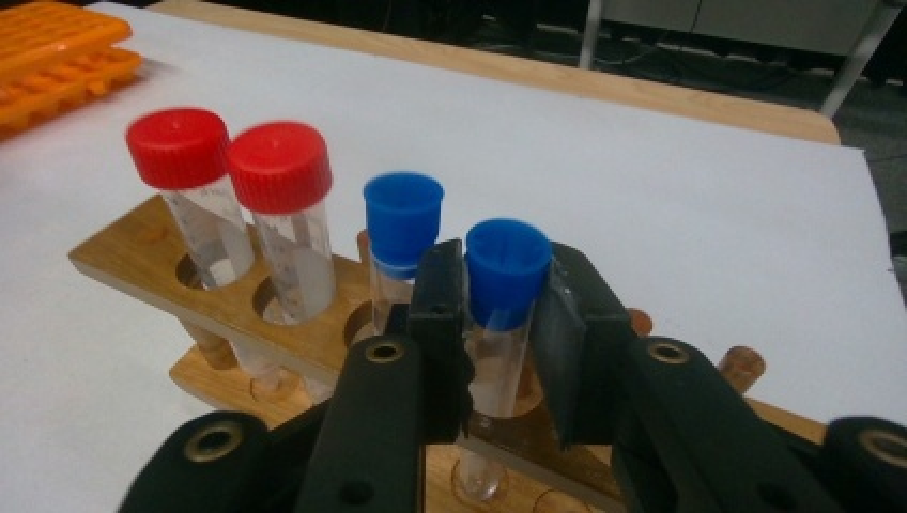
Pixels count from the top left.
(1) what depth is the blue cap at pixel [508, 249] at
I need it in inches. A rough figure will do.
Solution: 3 inches.
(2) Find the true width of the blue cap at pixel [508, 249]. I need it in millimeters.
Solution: 14 millimeters.
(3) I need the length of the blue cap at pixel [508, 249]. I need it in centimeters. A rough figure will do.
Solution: 2 centimeters.
